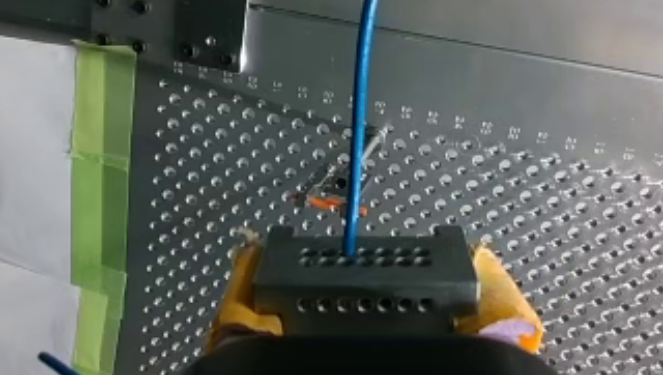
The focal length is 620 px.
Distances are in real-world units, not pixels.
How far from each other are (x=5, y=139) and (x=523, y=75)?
423mm

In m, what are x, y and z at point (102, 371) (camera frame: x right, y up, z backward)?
(-0.211, -0.170, -0.586)

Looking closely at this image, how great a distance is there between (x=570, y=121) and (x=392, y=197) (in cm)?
14.1

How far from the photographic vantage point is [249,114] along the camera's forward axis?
48.8 cm

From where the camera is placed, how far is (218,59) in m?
0.472

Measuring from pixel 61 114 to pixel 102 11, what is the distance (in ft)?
0.309

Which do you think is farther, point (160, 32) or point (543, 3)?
point (160, 32)

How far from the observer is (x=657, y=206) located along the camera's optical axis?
0.445 metres

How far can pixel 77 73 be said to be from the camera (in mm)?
506

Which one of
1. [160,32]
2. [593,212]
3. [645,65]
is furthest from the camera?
[160,32]

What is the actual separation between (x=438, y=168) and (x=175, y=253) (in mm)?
235

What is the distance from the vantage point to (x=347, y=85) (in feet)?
1.521

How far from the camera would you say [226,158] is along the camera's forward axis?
500 mm

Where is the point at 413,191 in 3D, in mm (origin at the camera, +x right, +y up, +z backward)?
(63, -3, -476)

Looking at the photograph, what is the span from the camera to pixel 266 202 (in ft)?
1.652

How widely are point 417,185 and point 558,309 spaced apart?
5.77 inches

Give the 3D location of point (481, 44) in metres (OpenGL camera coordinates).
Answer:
(0.106, 0.101, -0.436)

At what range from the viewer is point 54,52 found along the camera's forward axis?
505mm

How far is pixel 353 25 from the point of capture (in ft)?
1.483

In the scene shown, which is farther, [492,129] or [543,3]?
[492,129]

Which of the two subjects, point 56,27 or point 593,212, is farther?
point 56,27

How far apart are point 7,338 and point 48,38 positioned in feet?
0.959

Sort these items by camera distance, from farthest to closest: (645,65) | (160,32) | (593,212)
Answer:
(160,32) > (593,212) > (645,65)
